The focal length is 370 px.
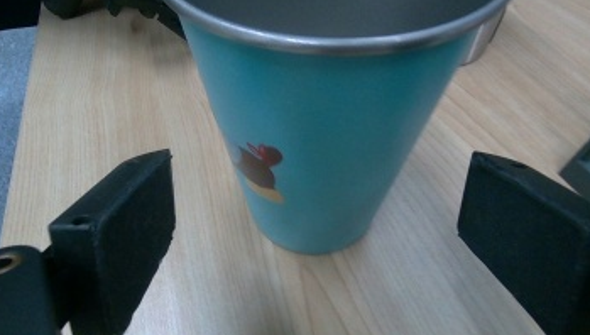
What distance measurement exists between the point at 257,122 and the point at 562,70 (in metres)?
0.235

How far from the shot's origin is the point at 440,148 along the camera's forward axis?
0.645 ft

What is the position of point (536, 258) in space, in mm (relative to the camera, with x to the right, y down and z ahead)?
(47, 17, 73)

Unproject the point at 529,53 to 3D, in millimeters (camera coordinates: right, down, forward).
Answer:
(156, -76, 246)

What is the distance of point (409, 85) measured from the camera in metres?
0.079

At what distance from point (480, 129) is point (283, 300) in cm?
14.2

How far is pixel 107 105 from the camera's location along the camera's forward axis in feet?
0.715

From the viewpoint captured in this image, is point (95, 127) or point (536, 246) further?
point (95, 127)

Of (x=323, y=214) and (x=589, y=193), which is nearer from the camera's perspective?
(x=323, y=214)

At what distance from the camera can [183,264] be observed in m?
0.157

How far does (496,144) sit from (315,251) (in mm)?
117

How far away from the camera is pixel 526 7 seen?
28.2cm

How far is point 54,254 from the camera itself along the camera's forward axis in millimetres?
60

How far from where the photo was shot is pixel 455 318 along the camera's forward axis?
5.67 inches

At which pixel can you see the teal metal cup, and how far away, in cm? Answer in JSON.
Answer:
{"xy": [328, 112], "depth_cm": 8.2}

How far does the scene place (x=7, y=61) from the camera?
48.58 inches

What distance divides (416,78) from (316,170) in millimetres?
37

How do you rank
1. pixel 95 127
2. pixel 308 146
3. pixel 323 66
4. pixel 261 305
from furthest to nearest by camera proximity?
pixel 95 127 > pixel 261 305 > pixel 308 146 > pixel 323 66
